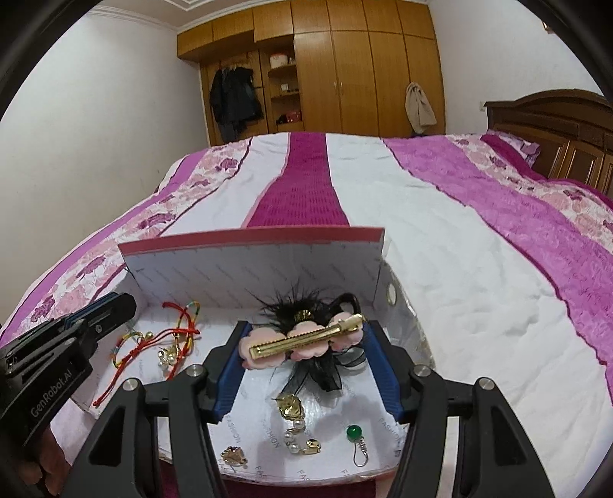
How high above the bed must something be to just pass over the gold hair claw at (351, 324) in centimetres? 7.1 centimeters.
